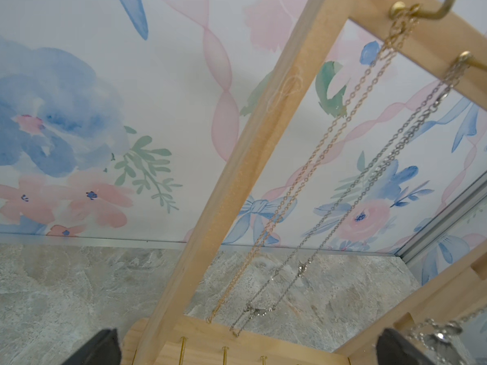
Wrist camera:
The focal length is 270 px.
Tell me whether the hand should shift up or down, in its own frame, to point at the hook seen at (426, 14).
up
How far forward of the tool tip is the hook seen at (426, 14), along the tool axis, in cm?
7
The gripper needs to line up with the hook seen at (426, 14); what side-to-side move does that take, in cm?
right 7
